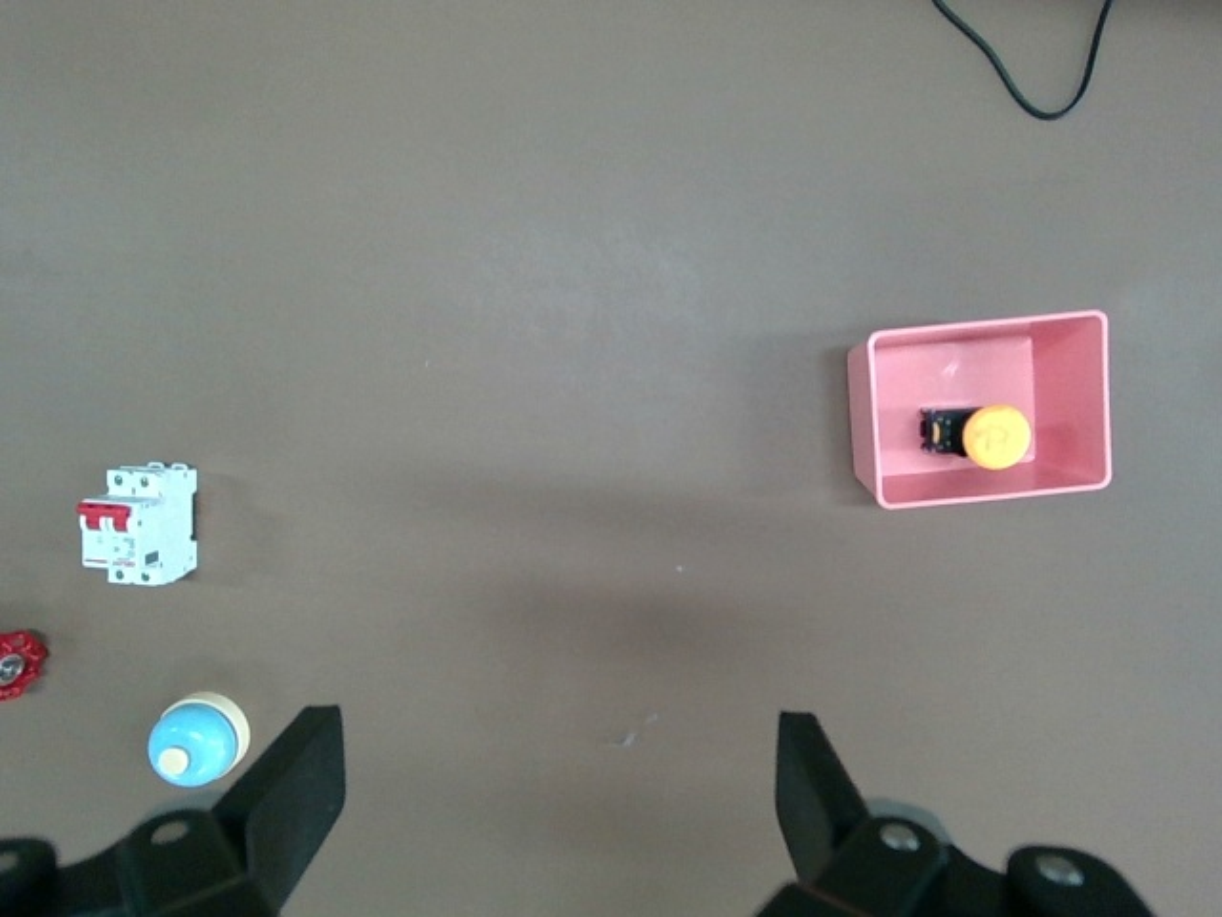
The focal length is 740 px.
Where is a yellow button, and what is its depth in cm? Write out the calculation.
Pixel: (995, 430)
Edge pixels: (963, 437), (1030, 437)
Apparent span = 1030 - 963 = 67 px
True span ≈ 3.9 cm
Depth = focal length * true span / apparent span = 740 * 3.9 / 67 = 43.1 cm
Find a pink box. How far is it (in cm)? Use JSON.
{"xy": [1041, 363], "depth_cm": 50.1}
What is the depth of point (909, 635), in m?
0.534
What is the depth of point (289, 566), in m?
0.535
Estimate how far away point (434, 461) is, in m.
0.525
